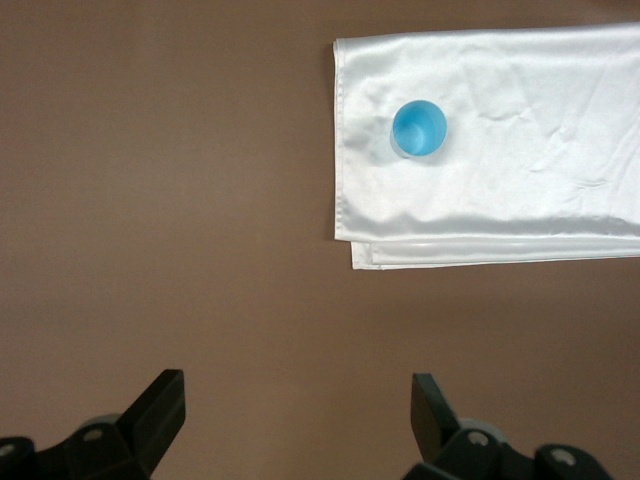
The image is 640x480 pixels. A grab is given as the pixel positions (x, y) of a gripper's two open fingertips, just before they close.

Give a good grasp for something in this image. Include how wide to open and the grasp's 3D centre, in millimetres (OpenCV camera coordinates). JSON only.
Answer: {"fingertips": [[414, 97], [440, 152]], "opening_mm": 87, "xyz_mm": [150, -170, 555]}

